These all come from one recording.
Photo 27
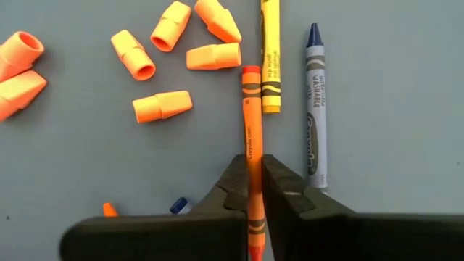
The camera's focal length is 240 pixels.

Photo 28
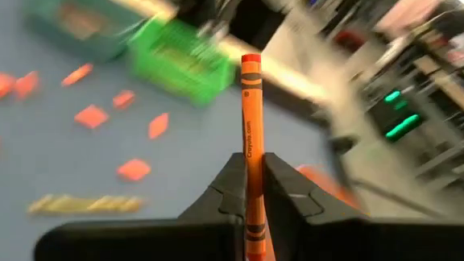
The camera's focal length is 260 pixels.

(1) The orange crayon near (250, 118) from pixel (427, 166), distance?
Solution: The vector from the orange crayon near (250, 118) to pixel (427, 166) has a length of 139 inches.
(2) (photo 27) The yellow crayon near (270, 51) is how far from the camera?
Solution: Relative to the camera, the yellow crayon near (270, 51) sits at a depth of 4 inches.
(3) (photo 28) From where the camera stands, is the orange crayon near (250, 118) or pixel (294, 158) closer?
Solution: Looking at the orange crayon near (250, 118) and pixel (294, 158), the camera sits closer to the orange crayon near (250, 118).
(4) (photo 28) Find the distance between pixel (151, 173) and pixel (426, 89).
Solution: The distance of pixel (151, 173) from pixel (426, 89) is about 152 inches.
